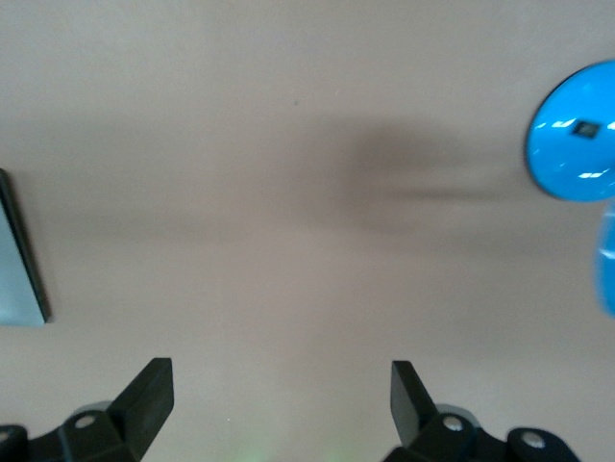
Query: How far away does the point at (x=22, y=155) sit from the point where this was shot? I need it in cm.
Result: Close to 41.1 centimetres.
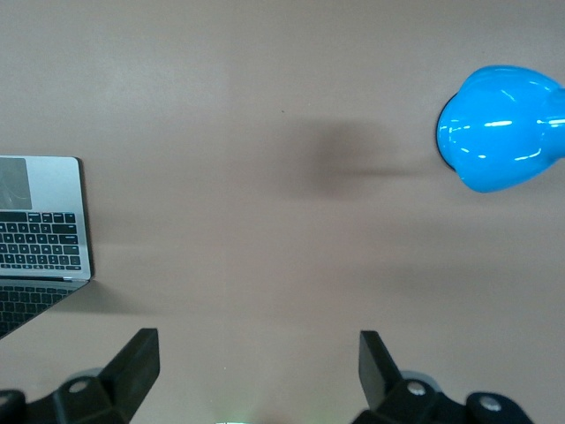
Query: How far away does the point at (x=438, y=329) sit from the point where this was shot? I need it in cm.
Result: Close to 60.2 centimetres.
